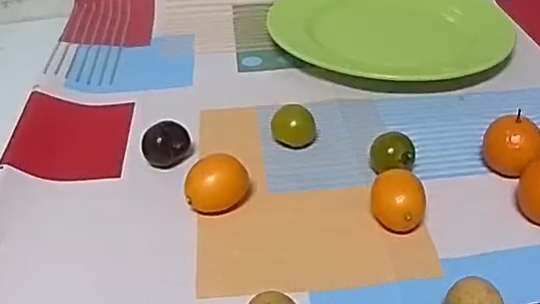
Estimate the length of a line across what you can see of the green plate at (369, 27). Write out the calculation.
Actual size ≈ 21.6 cm
Opposite edges: (267, 16), (513, 41)
Size in the image = sqrt((513 - 267)^2 + (41 - 16)^2) = 247 px
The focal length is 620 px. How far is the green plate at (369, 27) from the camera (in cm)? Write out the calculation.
Depth = focal length * actual size / size in the image = 620 * 21.6 / 247 = 54.2 cm
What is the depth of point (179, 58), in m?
0.522
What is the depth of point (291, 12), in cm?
55.1
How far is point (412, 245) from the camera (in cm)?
31.9
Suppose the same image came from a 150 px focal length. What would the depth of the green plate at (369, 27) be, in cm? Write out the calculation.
Depth = focal length * actual size / size in the image = 150 * 21.6 / 247 = 13.1 cm
